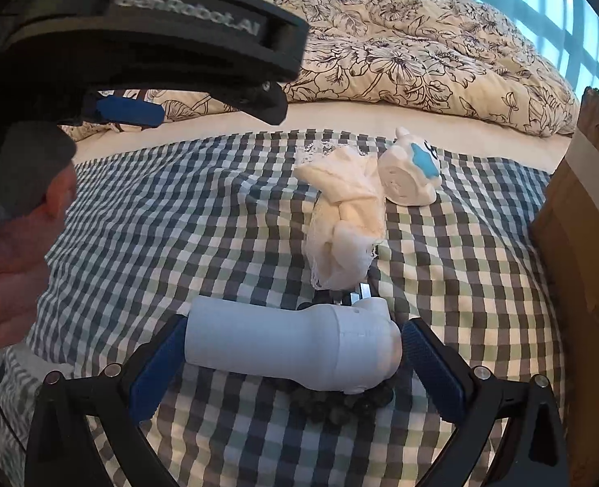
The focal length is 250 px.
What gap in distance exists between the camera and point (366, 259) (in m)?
0.135

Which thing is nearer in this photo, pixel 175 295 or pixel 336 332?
pixel 336 332

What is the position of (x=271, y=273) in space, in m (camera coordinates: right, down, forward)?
(-0.018, 0.020, 0.166)

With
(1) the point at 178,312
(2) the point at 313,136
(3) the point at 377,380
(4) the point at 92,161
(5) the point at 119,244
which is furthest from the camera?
(4) the point at 92,161

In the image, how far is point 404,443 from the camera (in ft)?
0.297

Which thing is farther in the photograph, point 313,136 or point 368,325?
point 313,136

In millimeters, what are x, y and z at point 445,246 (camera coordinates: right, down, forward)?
(103, 2, 157)

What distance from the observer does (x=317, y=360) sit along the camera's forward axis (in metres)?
0.093

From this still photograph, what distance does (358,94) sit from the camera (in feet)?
1.024

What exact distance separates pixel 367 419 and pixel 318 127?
29.3 cm

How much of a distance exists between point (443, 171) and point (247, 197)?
0.184 m

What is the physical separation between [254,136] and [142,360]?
258 millimetres

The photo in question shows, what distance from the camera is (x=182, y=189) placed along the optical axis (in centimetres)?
22.9

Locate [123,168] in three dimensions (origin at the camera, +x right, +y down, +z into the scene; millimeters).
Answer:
(-252, -107, 284)

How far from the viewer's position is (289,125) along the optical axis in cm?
29.3

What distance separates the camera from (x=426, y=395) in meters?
0.105

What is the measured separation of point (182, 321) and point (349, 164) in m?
0.127

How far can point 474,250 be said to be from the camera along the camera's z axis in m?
0.147

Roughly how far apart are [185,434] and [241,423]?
0.036 meters

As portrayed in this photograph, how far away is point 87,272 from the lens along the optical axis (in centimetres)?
17.5

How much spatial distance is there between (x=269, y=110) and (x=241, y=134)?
0.638ft

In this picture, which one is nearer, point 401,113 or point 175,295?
point 175,295

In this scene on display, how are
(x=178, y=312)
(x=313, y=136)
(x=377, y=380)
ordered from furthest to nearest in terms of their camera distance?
(x=313, y=136)
(x=178, y=312)
(x=377, y=380)
